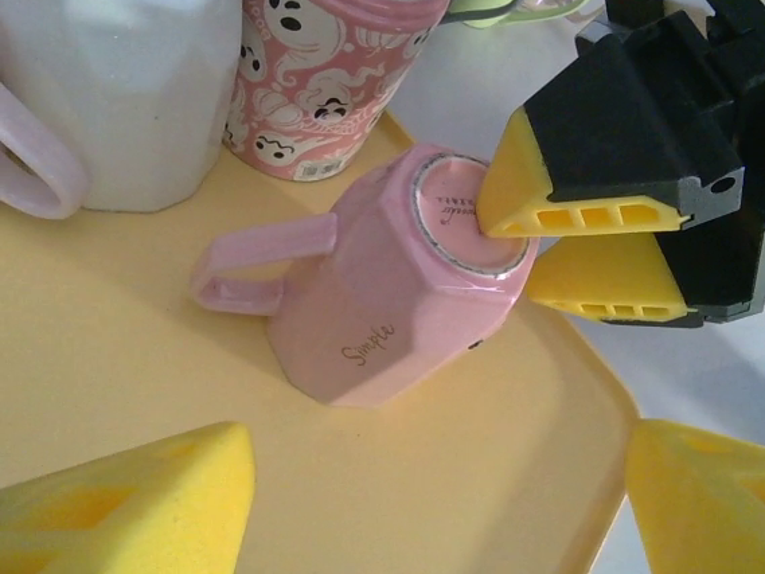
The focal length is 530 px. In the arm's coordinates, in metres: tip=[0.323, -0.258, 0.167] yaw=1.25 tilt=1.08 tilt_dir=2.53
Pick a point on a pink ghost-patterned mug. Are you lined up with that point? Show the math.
Pink ghost-patterned mug: at (342, 3)
Going straight down, the gripper lands at: (258, 519)
Gap right in the picture: about -0.022 m (as if seen from straight overhead; perspective puts the point's pixel right of the landing spot)
Gap up in the picture: about 0.158 m
Picture right, in the arm's axes = (cos(yaw), sin(yaw)) = (cos(1.25), sin(1.25)) = (0.315, 0.949)
Picture up, in the arm's axes = (-sin(yaw), cos(yaw)) = (-0.949, 0.315)
Move = gap right * picture right + gap up * picture up = -0.022 * (0.315, 0.949) + 0.158 * (-0.949, 0.315) = (-0.157, 0.029) m
Goal = tip + move = (0.323, -0.258) + (-0.157, 0.029) = (0.166, -0.229) m
Length of the move = sqrt((-0.157)^2 + 0.029^2) = 0.160 m
Lined up (within 0.02 m)? 0.160 >= 0.02, so no
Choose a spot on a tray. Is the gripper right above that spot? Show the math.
Tray: at (488, 469)
Going straight down, the gripper lands at: (258, 519)
Gap right in the picture: about 0.108 m
Gap up in the picture: about 0.026 m
Picture right, in the arm's axes = (cos(yaw), sin(yaw)) = (cos(1.25), sin(1.25)) = (0.315, 0.949)
Picture up, in the arm's axes = (-sin(yaw), cos(yaw)) = (-0.949, 0.315)
Move = gap right * picture right + gap up * picture up = 0.108 * (0.315, 0.949) + 0.026 * (-0.949, 0.315) = (0.009, 0.111) m
Goal = tip + move = (0.323, -0.258) + (0.009, 0.111) = (0.332, -0.147) m
Length of the move = sqrt(0.009^2 + 0.111^2) = 0.111 m
Lined up (within 0.02 m)? 0.111 >= 0.02, so no
